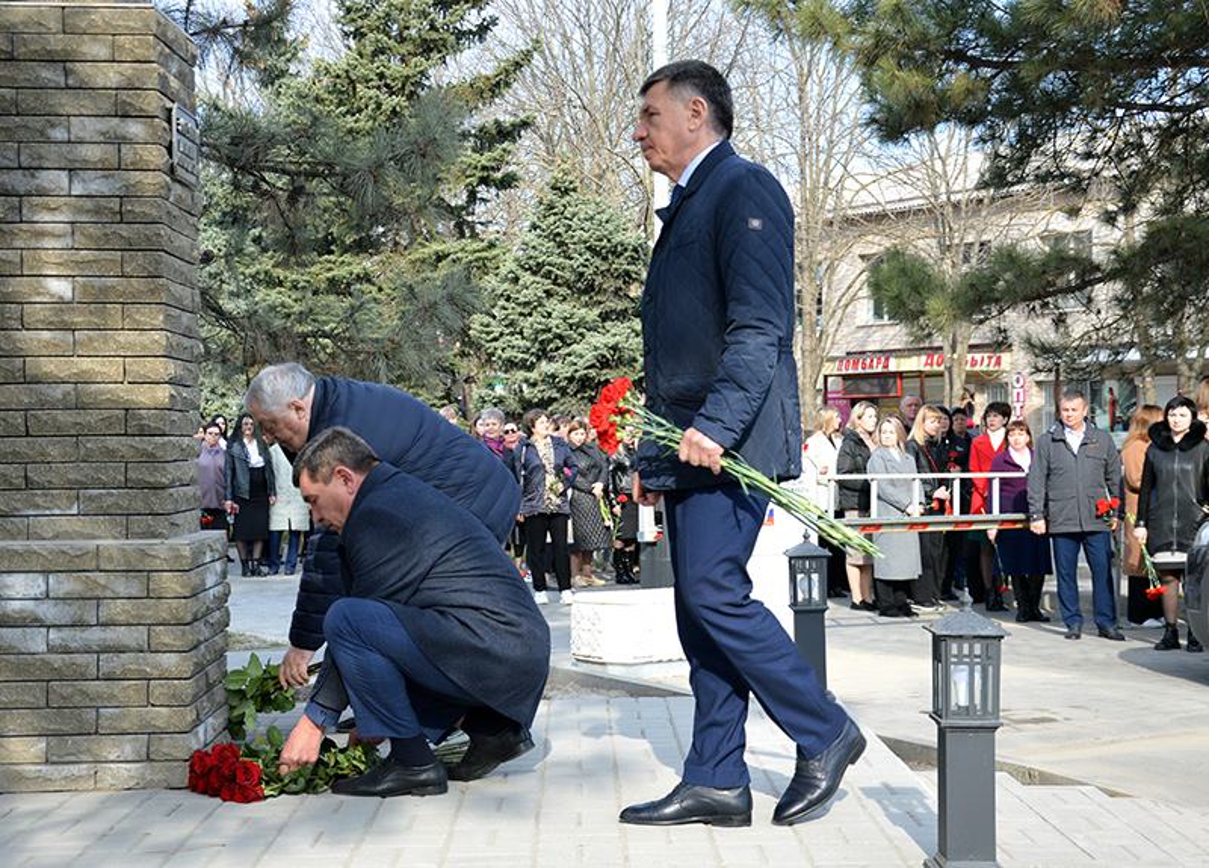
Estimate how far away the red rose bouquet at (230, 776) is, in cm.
501.2
